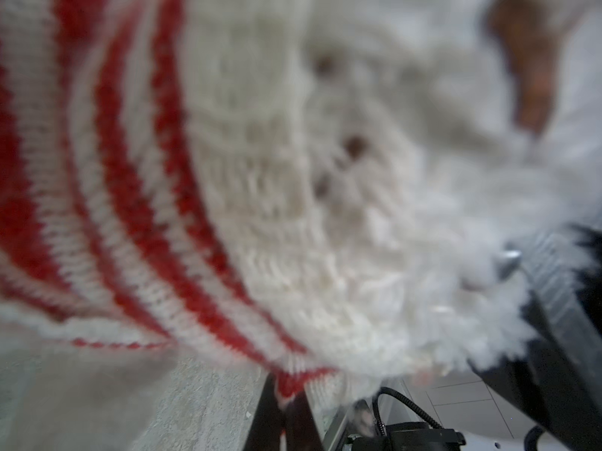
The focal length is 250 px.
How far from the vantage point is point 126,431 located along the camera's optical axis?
188 mm

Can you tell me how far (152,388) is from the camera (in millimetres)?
216

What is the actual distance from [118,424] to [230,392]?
113 millimetres

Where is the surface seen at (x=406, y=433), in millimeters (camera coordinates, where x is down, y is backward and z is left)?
(258, -331, -139)

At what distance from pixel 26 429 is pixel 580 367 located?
281 millimetres

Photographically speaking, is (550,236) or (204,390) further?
(204,390)

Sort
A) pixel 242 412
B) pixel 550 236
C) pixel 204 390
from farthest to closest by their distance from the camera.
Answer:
pixel 242 412
pixel 204 390
pixel 550 236

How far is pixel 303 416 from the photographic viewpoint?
2.65 inches

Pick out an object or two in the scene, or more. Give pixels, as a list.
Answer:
- red-and-white striped sweater [120, 218]

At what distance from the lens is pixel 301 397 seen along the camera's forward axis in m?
0.075

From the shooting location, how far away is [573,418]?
0.070 meters

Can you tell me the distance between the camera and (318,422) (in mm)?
354

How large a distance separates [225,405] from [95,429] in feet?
0.401

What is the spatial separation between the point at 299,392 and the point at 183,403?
228mm

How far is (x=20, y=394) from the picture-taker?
0.500ft

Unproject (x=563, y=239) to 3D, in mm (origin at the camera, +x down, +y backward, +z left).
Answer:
(3, -63, -60)

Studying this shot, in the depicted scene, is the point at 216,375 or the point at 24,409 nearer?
the point at 24,409

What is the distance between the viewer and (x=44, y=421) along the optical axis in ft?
0.511
